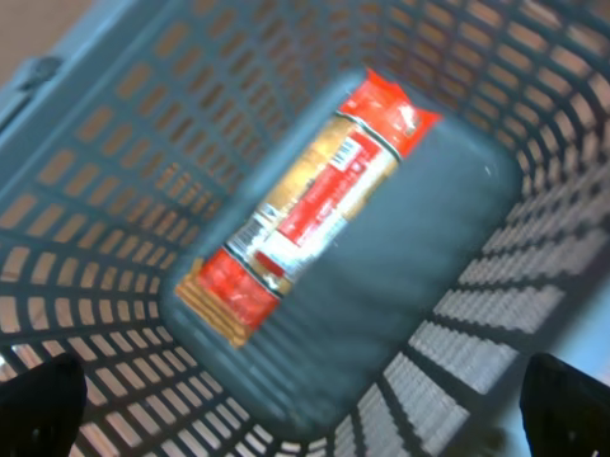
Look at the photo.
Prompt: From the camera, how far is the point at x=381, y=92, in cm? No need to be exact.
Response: 42 cm.

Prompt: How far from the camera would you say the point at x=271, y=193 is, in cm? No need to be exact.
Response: Its depth is about 42 cm.

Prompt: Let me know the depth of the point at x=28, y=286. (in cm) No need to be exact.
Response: The camera is 28 cm from the point at x=28, y=286.

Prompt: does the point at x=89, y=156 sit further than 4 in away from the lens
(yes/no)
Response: yes

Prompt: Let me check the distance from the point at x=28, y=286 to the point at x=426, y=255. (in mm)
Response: Close to 336 mm.

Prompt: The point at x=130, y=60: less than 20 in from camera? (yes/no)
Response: yes

